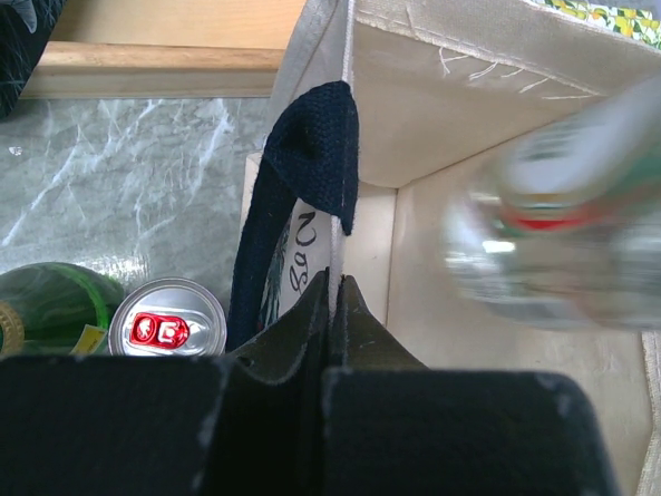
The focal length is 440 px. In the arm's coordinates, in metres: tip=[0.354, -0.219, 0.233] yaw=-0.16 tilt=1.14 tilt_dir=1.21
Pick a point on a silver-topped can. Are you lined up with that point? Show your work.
Silver-topped can: pixel (172, 317)
Going straight down, the gripper lands at: (238, 306)
Gap right in the image ≈ -0.050 m
Gap up in the image ≈ -0.012 m
Image right, in the arm's axes = (cos(yaw), sin(yaw)) = (cos(-0.16), sin(-0.16)) = (0.987, -0.159)
Image up, in the arm's axes = (-sin(yaw), cos(yaw)) = (0.159, 0.987)
Move = gap right * image right + gap up * image up = -0.050 * (0.987, -0.159) + (-0.012) * (0.159, 0.987) = (-0.051, -0.004) m
Goal = tip + move = (0.354, -0.219) + (-0.051, -0.004) = (0.303, -0.223) m
Length of the move = sqrt((-0.051)^2 + (-0.004)^2) = 0.051 m
Lined up (within 0.02 m)? 0.051 >= 0.02, so no
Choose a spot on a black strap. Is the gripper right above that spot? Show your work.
Black strap: pixel (308, 164)
Going straight down, the gripper lands at: (238, 306)
Gap right in the image ≈ -0.022 m (measured in the arm's xy plane; from this camera angle, the point appears right of the landing spot)
Gap up in the image ≈ 0.027 m
Image right, in the arm's axes = (cos(yaw), sin(yaw)) = (cos(-0.16), sin(-0.16)) = (0.987, -0.159)
Image up, in the arm's axes = (-sin(yaw), cos(yaw)) = (0.159, 0.987)
Move = gap right * image right + gap up * image up = -0.022 * (0.987, -0.159) + 0.027 * (0.159, 0.987) = (-0.017, 0.030) m
Goal = tip + move = (0.354, -0.219) + (-0.017, 0.030) = (0.337, -0.189) m
Length of the move = sqrt((-0.017)^2 + 0.030^2) = 0.034 m
Lined up (within 0.02 m)? 0.034 >= 0.02, so no
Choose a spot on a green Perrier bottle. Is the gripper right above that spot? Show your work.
Green Perrier bottle: pixel (58, 307)
Going straight down, the gripper lands at: (238, 306)
Gap right in the image ≈ -0.098 m
Gap up in the image ≈ -0.009 m
Image right, in the arm's axes = (cos(yaw), sin(yaw)) = (cos(-0.16), sin(-0.16)) = (0.987, -0.159)
Image up, in the arm's axes = (-sin(yaw), cos(yaw)) = (0.159, 0.987)
Move = gap right * image right + gap up * image up = -0.098 * (0.987, -0.159) + (-0.009) * (0.159, 0.987) = (-0.098, 0.007) m
Goal = tip + move = (0.354, -0.219) + (-0.098, 0.007) = (0.256, -0.212) m
Length of the move = sqrt((-0.098)^2 + 0.007^2) = 0.098 m
Lined up (within 0.02 m)? 0.098 >= 0.02, so no
